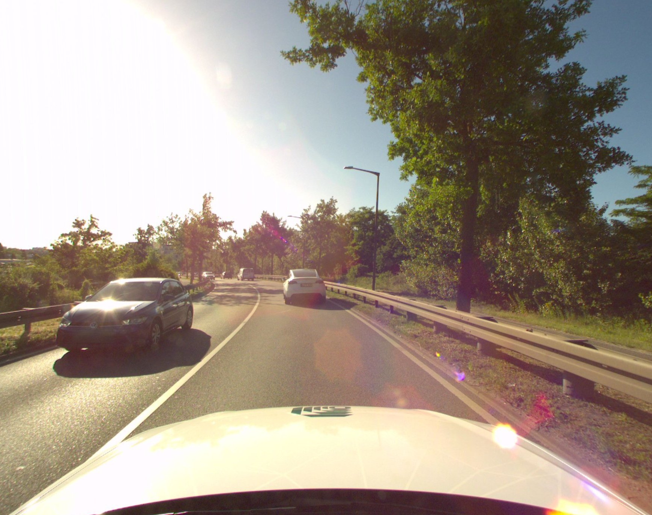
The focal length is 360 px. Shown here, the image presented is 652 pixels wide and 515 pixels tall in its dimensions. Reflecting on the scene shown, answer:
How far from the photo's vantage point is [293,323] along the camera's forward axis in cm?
1036

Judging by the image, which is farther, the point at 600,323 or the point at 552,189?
the point at 600,323

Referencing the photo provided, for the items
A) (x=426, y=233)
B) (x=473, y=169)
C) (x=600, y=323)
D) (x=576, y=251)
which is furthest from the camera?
(x=426, y=233)

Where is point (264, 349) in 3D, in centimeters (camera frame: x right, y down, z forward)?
(-120, 176, 698)

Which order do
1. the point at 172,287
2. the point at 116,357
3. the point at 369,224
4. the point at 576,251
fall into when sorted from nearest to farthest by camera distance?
the point at 116,357, the point at 172,287, the point at 576,251, the point at 369,224

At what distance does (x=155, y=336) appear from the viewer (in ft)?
24.7

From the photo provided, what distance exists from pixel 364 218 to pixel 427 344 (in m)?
50.7

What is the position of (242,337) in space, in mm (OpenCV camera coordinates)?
(-1918, 1804, 8188)

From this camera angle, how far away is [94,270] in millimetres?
22012

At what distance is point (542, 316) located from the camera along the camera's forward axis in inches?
495

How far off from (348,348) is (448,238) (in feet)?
41.9

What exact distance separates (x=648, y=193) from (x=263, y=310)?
57.0ft

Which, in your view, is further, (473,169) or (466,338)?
(473,169)

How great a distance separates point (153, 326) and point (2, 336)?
124 inches

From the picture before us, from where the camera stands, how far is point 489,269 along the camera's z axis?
16.1 meters

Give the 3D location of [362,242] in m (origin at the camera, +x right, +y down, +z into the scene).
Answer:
(5.42, -2.24, 54.98)

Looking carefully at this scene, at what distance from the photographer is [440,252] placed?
1861 cm

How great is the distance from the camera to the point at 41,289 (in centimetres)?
1487

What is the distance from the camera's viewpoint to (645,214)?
16054 mm

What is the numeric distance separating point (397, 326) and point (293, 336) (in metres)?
2.52

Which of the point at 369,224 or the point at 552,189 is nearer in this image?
the point at 552,189

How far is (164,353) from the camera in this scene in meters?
6.55

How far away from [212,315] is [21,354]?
20.7 feet
